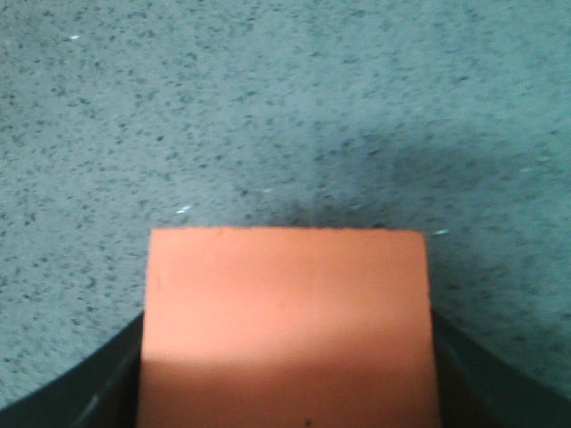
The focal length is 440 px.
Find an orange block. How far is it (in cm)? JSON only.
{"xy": [278, 327], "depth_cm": 8.6}
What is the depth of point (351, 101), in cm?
18.9
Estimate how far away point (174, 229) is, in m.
0.090
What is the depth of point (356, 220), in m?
0.174
